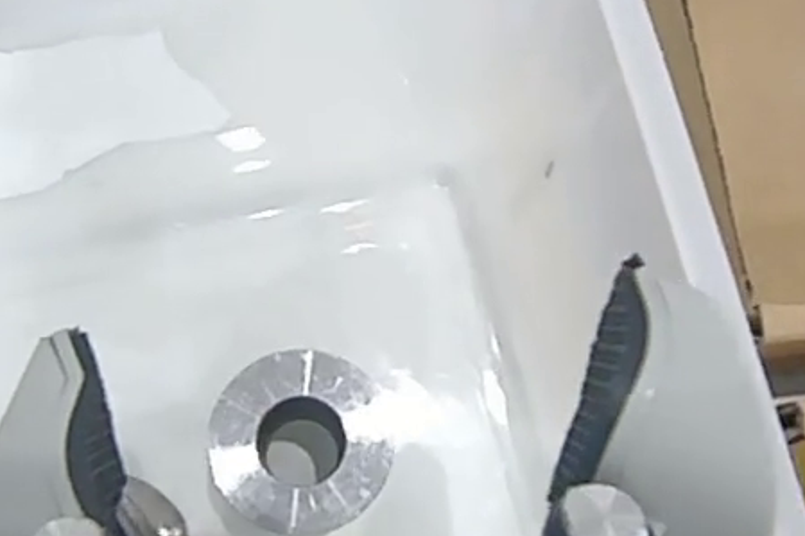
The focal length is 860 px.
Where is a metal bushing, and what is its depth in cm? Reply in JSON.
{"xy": [302, 454], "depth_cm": 18.5}
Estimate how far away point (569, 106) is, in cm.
16.9
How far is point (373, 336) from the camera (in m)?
0.233
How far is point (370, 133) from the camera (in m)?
0.220
